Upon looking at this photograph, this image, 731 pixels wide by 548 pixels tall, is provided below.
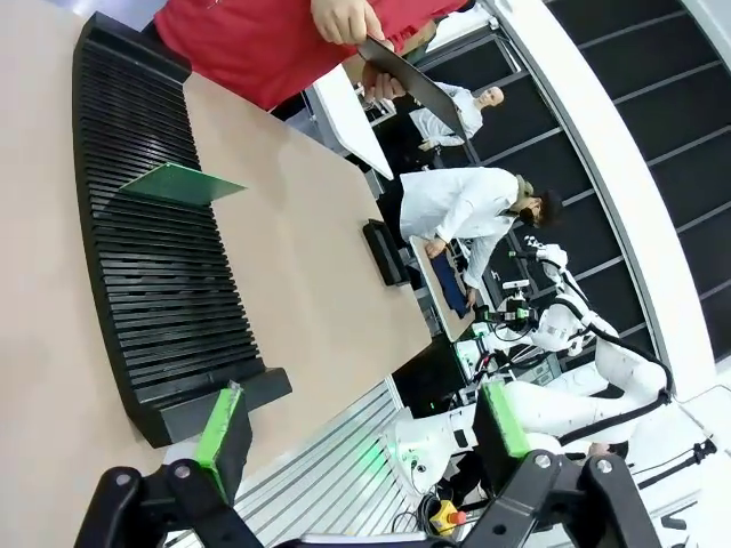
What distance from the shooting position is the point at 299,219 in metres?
0.740

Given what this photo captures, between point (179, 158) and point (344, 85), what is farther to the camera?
point (344, 85)

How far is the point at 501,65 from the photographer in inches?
183.62

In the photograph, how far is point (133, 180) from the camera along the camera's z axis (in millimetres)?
338

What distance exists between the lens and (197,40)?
0.633 meters

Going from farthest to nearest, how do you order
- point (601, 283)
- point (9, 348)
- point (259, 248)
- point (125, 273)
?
point (601, 283)
point (259, 248)
point (125, 273)
point (9, 348)

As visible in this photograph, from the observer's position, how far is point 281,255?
2.069ft

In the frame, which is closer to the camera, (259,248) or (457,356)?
(259,248)

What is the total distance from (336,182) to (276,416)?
69.0 cm

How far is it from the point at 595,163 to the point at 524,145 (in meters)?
0.940

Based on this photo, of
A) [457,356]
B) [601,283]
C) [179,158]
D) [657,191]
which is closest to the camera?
[179,158]

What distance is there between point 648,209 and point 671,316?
1.276m

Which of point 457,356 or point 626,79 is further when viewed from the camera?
point 626,79

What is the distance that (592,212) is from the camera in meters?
4.459

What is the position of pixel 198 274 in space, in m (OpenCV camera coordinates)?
(-0.172, -0.006, 0.405)

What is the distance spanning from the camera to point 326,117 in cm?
132.0

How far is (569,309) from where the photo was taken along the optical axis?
1.135 meters

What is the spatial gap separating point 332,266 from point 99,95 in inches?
20.53

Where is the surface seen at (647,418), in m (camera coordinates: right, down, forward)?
(0.681, 0.333, 0.794)

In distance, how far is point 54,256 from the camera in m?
0.261

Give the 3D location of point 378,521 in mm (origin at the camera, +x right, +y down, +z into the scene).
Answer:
(31, 532, 808)

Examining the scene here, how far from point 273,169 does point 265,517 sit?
1.939 feet

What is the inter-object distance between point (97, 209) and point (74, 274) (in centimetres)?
6.7
